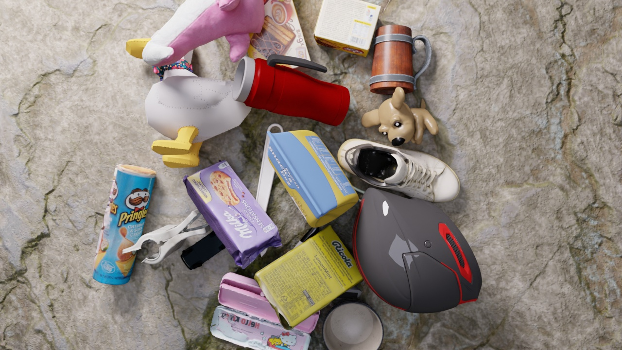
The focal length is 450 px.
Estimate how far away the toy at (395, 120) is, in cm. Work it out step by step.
Edges: (361, 118), (438, 130)
Real size across the view ≈ 14.4 cm
Apparent size = sqrt((438 - 361)^2 + (130 - 118)^2) = 78 px
Depth = focal length * real size / apparent size = 450 * 14.4 / 78 = 83.1 cm
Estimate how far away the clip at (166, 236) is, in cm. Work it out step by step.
Edges: (126, 253), (197, 210)
Real size across the view ≈ 15.6 cm
Apparent size = sqrt((197 - 126)^2 + (253 - 210)^2) = 83 px
Depth = focal length * real size / apparent size = 450 * 15.6 / 83 = 84.6 cm
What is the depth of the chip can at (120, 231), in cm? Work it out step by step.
Edges: (136, 166), (109, 284)
Real size across the view ≈ 23.8 cm
Apparent size = sqrt((136 - 109)^2 + (284 - 166)^2) = 121 px
Depth = focal length * real size / apparent size = 450 * 23.8 / 121 = 88.5 cm
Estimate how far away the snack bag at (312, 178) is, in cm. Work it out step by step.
Edges: (267, 130), (328, 223)
Real size across the view ≈ 19.0 cm
Apparent size = sqrt((328 - 267)^2 + (223 - 130)^2) = 111 px
Depth = focal length * real size / apparent size = 450 * 19.0 / 111 = 77.0 cm
